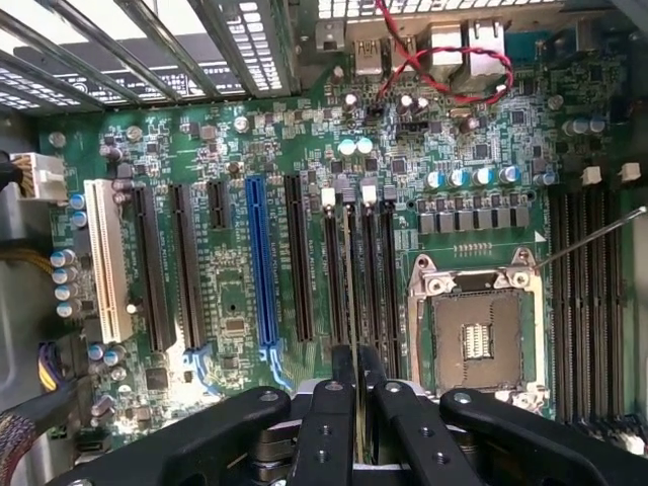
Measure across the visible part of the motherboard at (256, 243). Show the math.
Real span ≈ 27.4 cm
Endpoints: (55, 257), (553, 224)
Apparent span = √((553 - 55)² + (257 - 224)²) = 499 px
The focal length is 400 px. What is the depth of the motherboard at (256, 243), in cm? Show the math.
Depth = focal length · real span / apparent span = 400 · 27.4 / 499 = 22.0 cm
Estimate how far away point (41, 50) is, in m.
0.145
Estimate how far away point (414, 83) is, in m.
0.214
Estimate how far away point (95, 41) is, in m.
0.140
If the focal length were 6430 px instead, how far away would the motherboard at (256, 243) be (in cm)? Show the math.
Depth = focal length · real span / apparent span = 6430 · 27.4 / 499 = 353.1 cm
